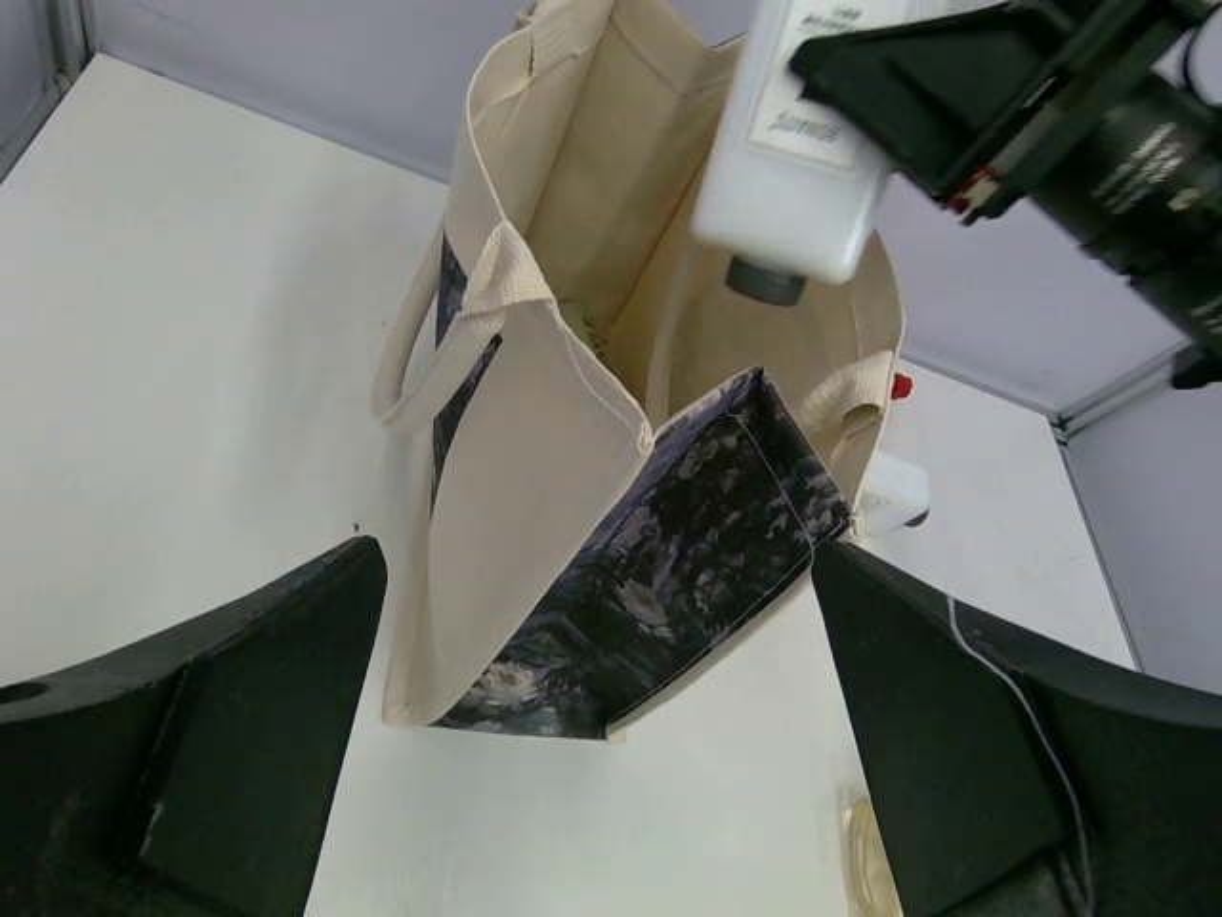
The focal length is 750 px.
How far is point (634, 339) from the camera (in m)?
0.569
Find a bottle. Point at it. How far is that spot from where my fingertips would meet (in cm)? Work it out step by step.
Where the fingertips would meet: at (604, 562), depth ≈ 14.9 cm
Bottle: at (795, 180), depth ≈ 30.0 cm
Ahead = object depth − fingertip depth = 30.0 − 14.9 = 15.1 cm
Right of the fingertips ≈ 7.5 cm
Down from the fingertips ≈ -13.5 cm
Distance = √(ahead² + right² + down²) = √(15.1² + 7.5² + (-13.5)²) = 21.6 cm
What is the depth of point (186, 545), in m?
0.444
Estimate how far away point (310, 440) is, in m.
0.510
